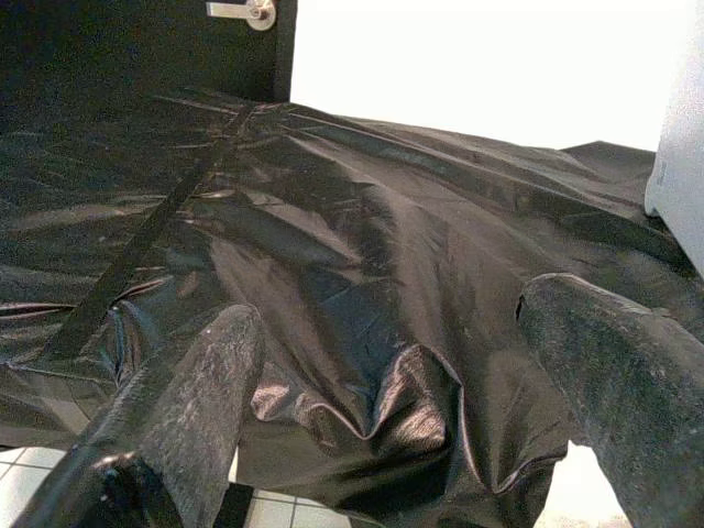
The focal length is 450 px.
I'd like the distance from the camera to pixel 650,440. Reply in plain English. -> Relative to the camera, pixel 650,440 sits at a depth of 0.067 m.
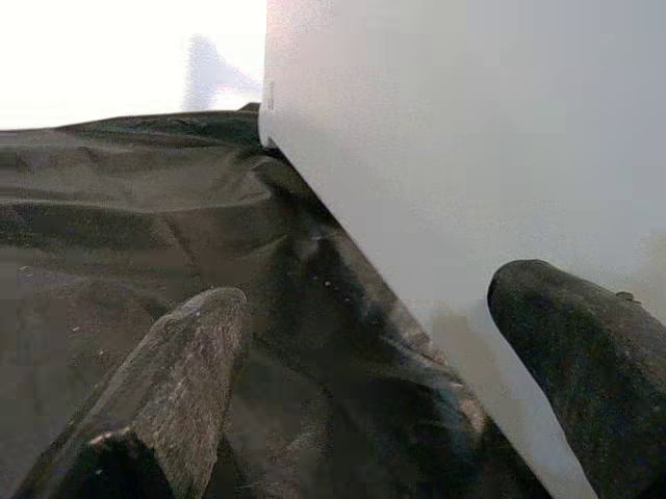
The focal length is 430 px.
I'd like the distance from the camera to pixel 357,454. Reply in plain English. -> Relative to the camera, pixel 357,454 sits at a depth of 0.185 m.
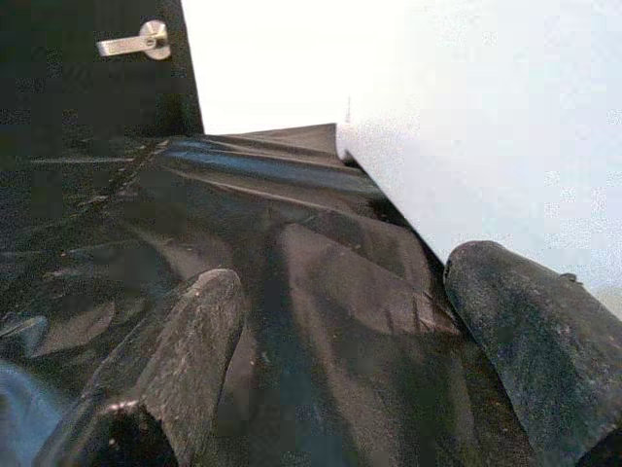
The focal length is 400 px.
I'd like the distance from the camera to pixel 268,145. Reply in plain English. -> Relative to the camera, pixel 268,145 sits at a depth of 0.566 m.
